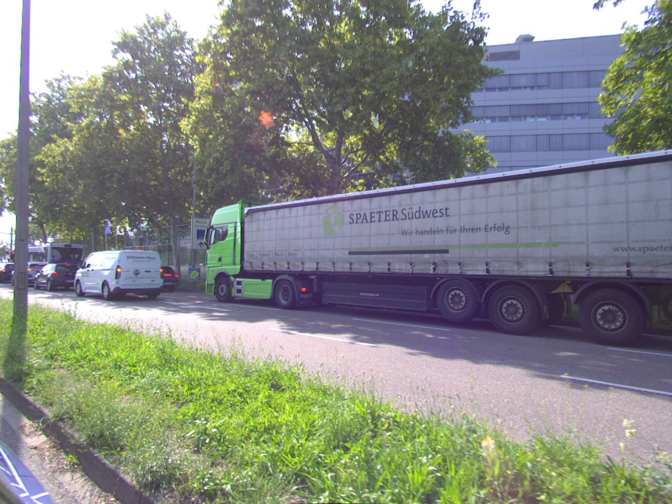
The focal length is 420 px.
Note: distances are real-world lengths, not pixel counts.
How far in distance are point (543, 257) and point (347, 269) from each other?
17.0 ft

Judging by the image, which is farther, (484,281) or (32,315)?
(484,281)

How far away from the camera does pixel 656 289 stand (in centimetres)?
781

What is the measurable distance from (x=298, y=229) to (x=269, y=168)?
772 cm

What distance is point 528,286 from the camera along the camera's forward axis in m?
9.25

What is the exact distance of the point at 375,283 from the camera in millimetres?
11910

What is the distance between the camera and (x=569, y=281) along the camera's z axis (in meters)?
8.32

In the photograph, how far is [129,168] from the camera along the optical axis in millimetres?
24684

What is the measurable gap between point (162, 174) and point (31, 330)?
2612 cm

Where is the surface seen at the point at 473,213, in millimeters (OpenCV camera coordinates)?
(3173, -866, 9616)

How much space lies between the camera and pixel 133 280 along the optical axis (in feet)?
52.3

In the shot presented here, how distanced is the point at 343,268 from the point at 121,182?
19894mm

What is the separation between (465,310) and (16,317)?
9.12 meters

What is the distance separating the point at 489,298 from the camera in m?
9.65

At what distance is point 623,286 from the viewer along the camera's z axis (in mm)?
8122

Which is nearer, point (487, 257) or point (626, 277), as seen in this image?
point (626, 277)

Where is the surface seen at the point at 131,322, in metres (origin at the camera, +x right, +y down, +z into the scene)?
(-4.91, 1.65, 10.10)

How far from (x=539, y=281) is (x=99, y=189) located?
25.7m

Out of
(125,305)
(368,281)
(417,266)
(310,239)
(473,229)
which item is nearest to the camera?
(473,229)

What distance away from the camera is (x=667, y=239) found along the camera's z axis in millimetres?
7249

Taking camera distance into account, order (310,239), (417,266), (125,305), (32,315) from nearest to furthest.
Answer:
1. (32,315)
2. (417,266)
3. (310,239)
4. (125,305)

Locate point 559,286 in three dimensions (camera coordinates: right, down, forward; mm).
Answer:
(4725, 702, 8835)

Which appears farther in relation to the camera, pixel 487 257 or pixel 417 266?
pixel 417 266
